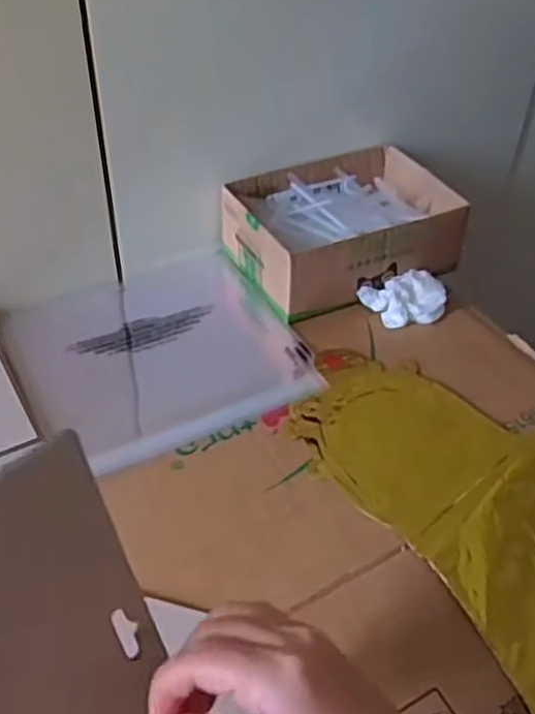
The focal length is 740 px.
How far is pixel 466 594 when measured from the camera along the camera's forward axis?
1.449ft

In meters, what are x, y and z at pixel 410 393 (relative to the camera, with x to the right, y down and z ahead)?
(0.108, 0.027, 0.561)

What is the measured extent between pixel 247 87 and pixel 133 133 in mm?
119

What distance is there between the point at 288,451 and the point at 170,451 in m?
0.082

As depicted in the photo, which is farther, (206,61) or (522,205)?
(522,205)

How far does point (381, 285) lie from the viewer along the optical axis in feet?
2.110

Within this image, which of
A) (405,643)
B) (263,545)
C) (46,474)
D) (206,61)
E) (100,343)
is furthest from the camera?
(206,61)

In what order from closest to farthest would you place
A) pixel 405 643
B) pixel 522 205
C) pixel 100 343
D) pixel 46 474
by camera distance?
pixel 46 474
pixel 405 643
pixel 100 343
pixel 522 205

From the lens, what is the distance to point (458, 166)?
0.831m

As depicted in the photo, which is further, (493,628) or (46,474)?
(493,628)

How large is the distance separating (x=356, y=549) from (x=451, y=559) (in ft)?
0.190

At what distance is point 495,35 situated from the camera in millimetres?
737

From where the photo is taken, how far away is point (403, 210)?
2.226 feet

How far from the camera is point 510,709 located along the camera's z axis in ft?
1.324

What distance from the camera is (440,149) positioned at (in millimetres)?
802

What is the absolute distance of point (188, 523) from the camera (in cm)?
48.7

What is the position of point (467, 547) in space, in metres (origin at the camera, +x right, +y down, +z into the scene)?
(0.123, 0.116, 0.458)

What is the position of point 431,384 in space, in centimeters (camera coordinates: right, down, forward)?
(12.6, 2.1, 56.9)

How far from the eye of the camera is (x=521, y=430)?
54.4 cm

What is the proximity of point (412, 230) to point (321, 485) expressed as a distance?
243 millimetres

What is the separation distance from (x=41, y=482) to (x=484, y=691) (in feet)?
0.909

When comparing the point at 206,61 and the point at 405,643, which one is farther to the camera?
the point at 206,61

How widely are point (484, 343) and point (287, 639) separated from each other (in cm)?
38.3
